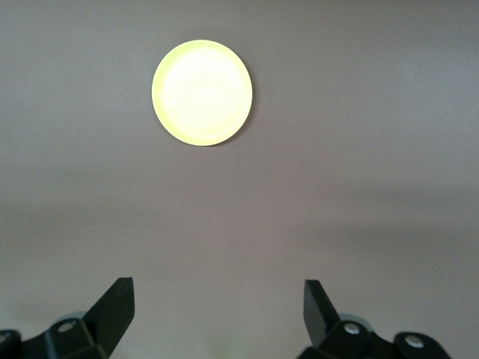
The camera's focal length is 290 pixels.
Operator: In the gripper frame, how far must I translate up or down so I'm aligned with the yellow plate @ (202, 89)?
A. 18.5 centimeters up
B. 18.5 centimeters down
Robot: A. 18.5 centimeters up
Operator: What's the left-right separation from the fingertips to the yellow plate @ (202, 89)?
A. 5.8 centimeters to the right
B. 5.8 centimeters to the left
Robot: B. 5.8 centimeters to the left
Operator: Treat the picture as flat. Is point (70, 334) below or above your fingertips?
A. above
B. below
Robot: B. below
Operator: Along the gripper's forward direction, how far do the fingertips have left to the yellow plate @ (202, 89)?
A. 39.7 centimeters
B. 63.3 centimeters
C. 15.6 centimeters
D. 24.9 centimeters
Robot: A. 39.7 centimeters
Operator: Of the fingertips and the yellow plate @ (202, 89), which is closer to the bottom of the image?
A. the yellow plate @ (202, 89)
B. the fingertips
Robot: B. the fingertips
